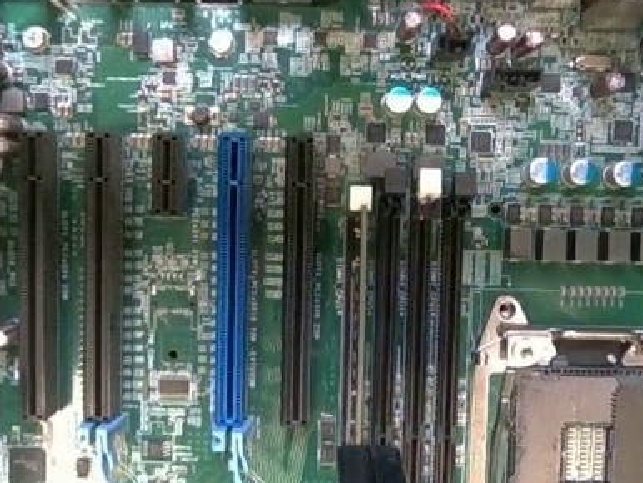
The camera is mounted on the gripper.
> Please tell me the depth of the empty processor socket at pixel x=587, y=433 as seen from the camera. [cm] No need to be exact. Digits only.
21
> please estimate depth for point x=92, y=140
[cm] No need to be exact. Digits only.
20
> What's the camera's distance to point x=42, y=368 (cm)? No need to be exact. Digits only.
20
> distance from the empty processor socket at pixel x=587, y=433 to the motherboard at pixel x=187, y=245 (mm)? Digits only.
143
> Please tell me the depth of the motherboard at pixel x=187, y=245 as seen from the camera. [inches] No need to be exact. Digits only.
8
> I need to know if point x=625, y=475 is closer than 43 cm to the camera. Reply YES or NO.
YES
